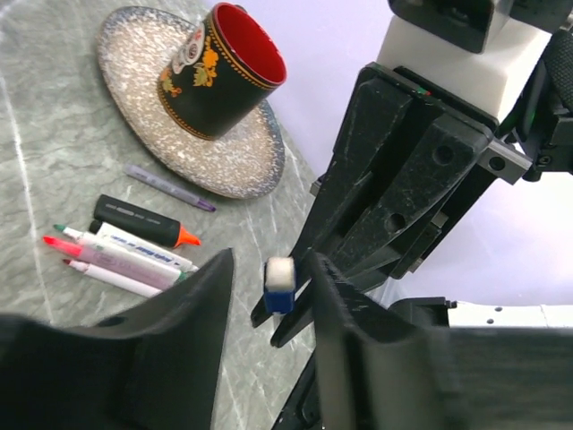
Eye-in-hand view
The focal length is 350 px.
Q: What depth does the camera see the point at [101, 389] at?
Options: 14 mm | 50 mm | 27 mm
A: 50 mm
Q: Need depth of the point at [34, 169] from the camera.
Options: 271 mm | 149 mm
A: 271 mm
Q: Distance between the point at [517, 191] and the point at [101, 389] please
Options: 314 mm | 156 mm | 633 mm
A: 633 mm
Q: Could you estimate how far the point at [277, 200] is from the camera?
Options: 2854 mm | 894 mm | 500 mm | 1597 mm
A: 500 mm
Q: Tell me by how much the point at [517, 191] is farther from the camera than the point at [107, 323].
Options: 1879 mm | 471 mm | 941 mm
A: 471 mm
Q: What's the distance from my viewpoint to the point at [295, 204]?
Options: 530 mm | 1520 mm | 2572 mm | 898 mm
A: 530 mm
